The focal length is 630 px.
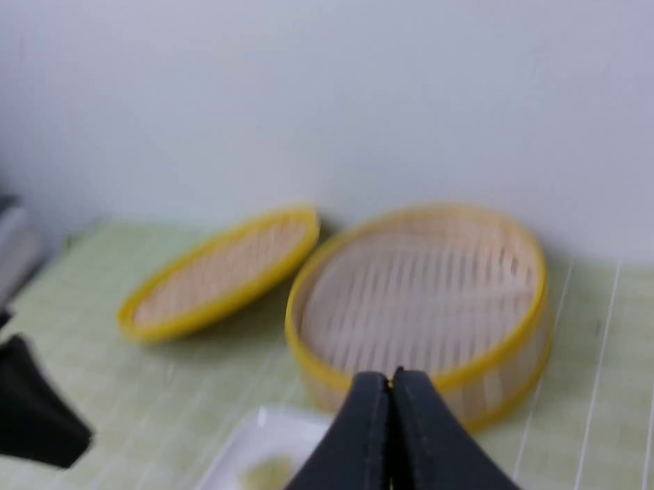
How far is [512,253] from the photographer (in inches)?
25.92

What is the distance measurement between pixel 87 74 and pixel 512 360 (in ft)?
2.09

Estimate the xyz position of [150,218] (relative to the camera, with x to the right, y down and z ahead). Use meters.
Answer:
(-0.272, -0.040, 0.996)

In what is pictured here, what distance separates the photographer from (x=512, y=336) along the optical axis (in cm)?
52.2

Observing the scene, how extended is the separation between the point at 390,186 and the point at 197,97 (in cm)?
25.9

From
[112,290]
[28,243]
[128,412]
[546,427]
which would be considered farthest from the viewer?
[112,290]

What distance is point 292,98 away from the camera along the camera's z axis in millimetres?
722

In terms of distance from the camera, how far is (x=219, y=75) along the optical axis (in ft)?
2.44

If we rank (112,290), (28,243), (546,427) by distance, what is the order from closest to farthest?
(28,243) < (546,427) < (112,290)

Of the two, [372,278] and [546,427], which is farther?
[372,278]

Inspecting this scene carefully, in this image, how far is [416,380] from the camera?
4.31 inches

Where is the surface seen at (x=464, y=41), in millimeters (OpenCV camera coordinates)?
(129, -191, 588)

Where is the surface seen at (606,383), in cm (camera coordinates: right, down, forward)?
(24.7, 12.3, 54.1)

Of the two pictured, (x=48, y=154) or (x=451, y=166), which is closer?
(x=451, y=166)

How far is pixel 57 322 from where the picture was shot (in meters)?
0.85

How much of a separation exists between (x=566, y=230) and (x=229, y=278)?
0.40 meters

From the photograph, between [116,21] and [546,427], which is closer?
[546,427]

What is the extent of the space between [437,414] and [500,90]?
0.56m

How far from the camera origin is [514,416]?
1.774 feet

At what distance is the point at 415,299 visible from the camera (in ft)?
2.17

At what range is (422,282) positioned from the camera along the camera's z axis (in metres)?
0.68

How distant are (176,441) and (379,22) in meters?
0.46

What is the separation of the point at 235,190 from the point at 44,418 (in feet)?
1.80
